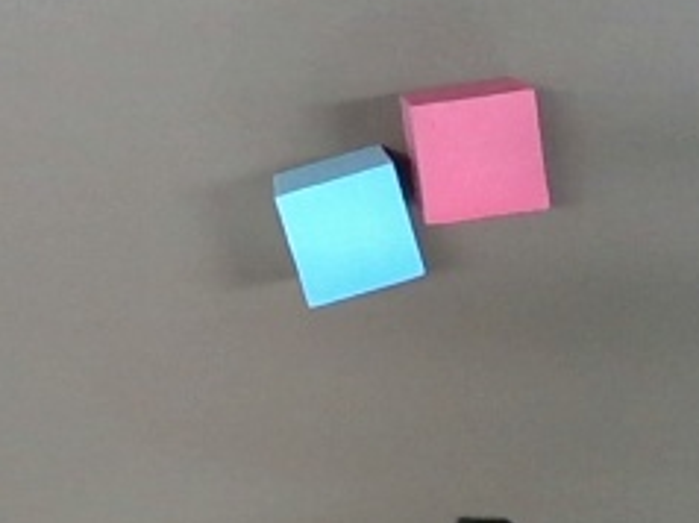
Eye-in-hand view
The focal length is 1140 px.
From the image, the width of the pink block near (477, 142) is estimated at 63 mm.
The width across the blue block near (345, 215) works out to 60 mm.
